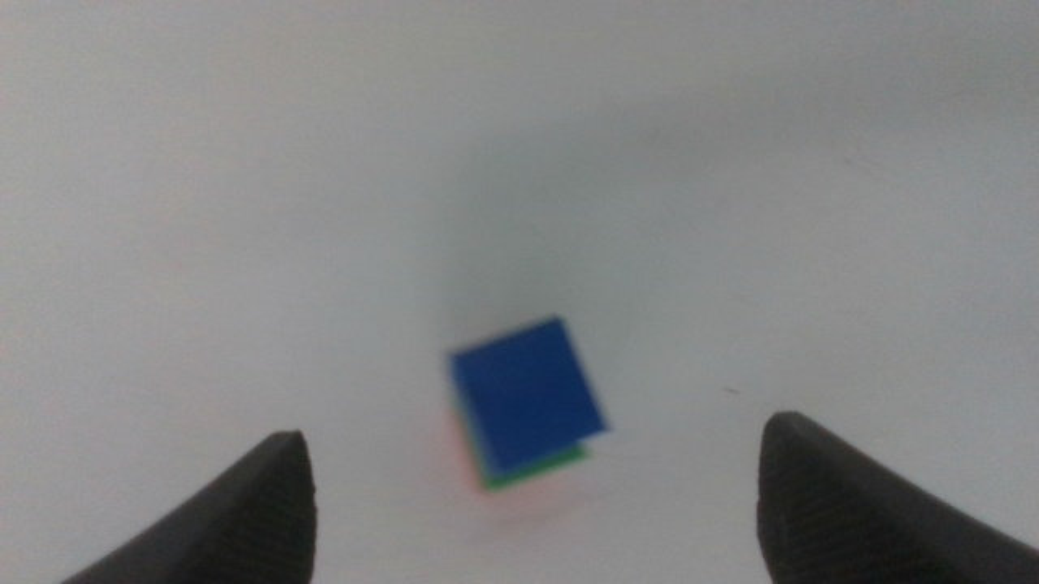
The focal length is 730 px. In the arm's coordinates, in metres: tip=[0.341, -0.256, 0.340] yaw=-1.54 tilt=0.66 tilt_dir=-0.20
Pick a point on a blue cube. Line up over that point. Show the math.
Blue cube: pixel (531, 414)
Where the gripper would land: (436, 499)
Error right in the picture: about 0.027 m
Error up in the picture: about 0.028 m
Picture right, in the arm's axes = (cos(yaw), sin(yaw)) = (cos(-1.54), sin(-1.54)) = (0.031, -1.000)
Picture up, in the arm's axes = (-sin(yaw), cos(yaw)) = (1.000, 0.031)
Move = error right * picture right + error up * picture up = 0.027 * (0.031, -1.000) + 0.028 * (1.000, 0.031) = (0.029, -0.026) m
Target = tip + move = (0.341, -0.256) + (0.029, -0.026) = (0.370, -0.282) m
Length of the move = sqrt(0.029^2 + (-0.026)^2) = 0.039 m
Lined up already (within 0.02 m)? 0.039 >= 0.02, so no
